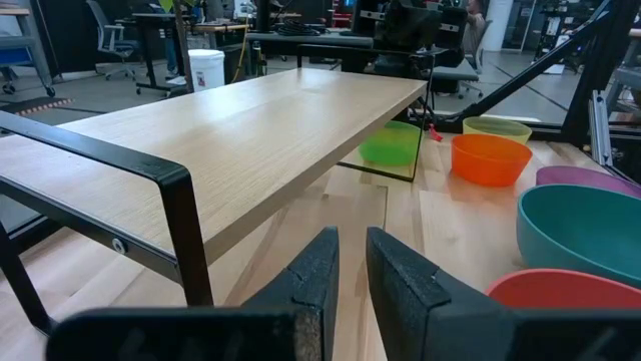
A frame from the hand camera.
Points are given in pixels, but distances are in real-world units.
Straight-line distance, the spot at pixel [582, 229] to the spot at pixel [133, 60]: 591.3cm.
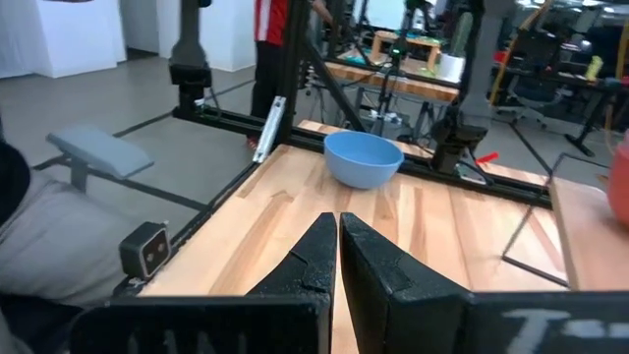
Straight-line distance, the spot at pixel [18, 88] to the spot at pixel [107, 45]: 116.0cm.
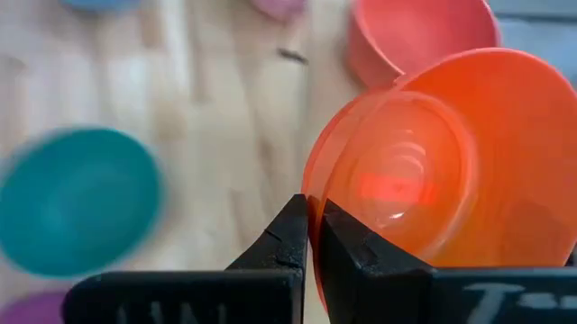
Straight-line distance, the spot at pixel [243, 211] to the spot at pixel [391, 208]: 26.4cm.
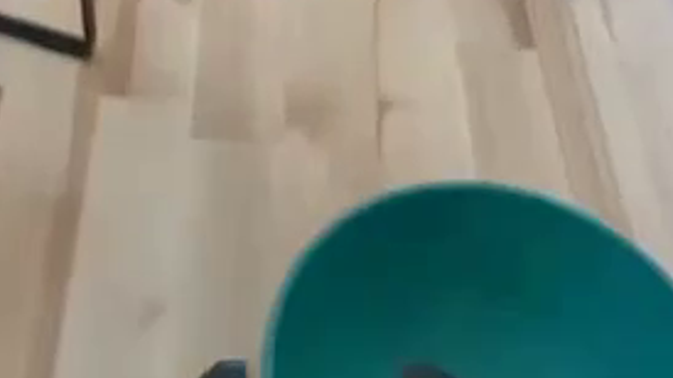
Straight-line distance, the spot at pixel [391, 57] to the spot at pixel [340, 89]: 3.7cm.
